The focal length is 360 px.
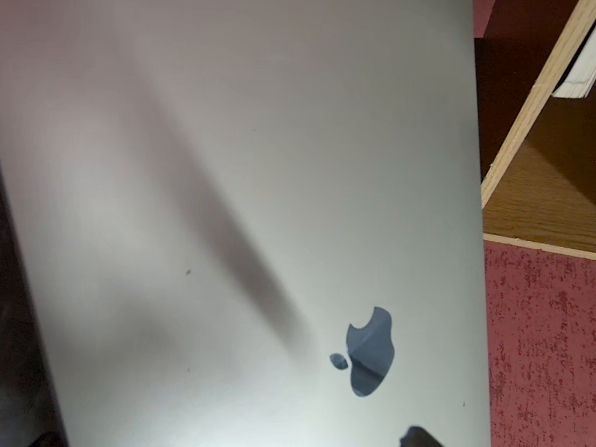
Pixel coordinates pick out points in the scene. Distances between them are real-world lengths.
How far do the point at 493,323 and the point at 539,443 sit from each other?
203mm

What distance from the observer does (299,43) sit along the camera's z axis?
12.4 centimetres

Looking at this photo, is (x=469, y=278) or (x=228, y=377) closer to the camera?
(x=228, y=377)

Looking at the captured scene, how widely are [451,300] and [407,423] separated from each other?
6.3 cm

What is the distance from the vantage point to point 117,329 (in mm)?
81

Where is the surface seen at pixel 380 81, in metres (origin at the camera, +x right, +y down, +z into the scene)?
(0.031, -0.053, 0.156)

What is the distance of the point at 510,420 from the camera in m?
0.717

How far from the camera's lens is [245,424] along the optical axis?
0.107 meters

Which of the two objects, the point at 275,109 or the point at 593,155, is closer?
the point at 275,109

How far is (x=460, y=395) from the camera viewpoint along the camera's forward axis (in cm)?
21.1

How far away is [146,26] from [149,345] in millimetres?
75

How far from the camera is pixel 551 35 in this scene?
23.9 cm

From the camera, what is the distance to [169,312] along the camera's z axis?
0.091 metres

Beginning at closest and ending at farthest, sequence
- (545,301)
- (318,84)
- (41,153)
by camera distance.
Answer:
1. (41,153)
2. (318,84)
3. (545,301)

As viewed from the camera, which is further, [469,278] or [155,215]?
[469,278]

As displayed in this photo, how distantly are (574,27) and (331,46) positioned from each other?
0.157 meters

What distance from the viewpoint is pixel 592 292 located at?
0.831 meters

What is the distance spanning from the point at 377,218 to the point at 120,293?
4.21 inches

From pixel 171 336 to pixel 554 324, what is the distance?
0.897m

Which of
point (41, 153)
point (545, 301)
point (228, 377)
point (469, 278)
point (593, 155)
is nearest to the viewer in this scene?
point (41, 153)

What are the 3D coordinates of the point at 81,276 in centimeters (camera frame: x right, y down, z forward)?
(-5.0, 1.1, 7.5)

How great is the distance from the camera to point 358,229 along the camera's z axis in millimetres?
148

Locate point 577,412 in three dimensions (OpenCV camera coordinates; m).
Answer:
(0.479, 0.314, 0.720)
